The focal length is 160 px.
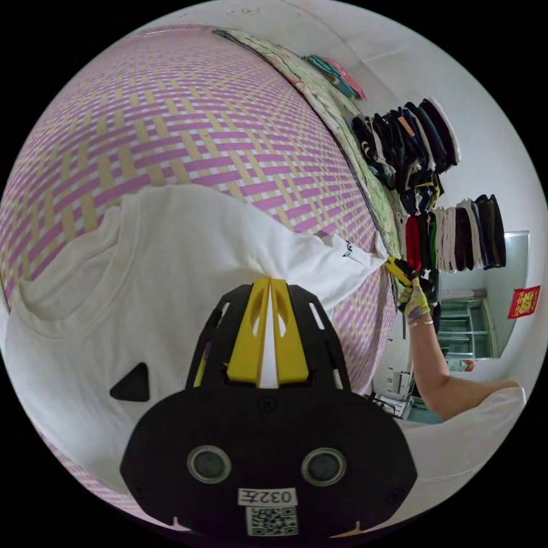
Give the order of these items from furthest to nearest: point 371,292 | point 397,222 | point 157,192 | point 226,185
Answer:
point 397,222
point 371,292
point 226,185
point 157,192

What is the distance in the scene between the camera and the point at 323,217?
12.69 inches

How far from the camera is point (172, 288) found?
0.455ft

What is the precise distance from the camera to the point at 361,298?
402 mm

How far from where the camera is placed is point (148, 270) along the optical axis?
125 mm

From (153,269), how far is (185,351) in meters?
0.088

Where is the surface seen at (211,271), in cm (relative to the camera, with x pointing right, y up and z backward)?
(-7.0, 0.8, -16.4)

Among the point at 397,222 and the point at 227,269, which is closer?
the point at 227,269

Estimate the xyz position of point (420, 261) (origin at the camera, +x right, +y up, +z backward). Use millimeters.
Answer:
(707, 86, -595)

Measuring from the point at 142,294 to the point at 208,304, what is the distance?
0.222ft

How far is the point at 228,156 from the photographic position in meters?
0.193

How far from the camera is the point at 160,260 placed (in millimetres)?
132

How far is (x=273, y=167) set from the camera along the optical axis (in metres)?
0.246

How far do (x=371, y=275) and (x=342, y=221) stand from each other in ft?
0.718

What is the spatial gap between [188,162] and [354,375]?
1.853 feet

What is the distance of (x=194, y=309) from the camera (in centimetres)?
15.0

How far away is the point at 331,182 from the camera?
14.75 inches

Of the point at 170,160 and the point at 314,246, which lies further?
the point at 314,246

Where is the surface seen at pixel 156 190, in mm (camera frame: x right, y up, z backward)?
(-131, 96, -130)

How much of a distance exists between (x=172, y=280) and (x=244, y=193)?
150 mm

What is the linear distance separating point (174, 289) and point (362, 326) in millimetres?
443

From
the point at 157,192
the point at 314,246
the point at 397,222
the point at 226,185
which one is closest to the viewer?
the point at 157,192

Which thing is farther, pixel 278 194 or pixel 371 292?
pixel 371 292
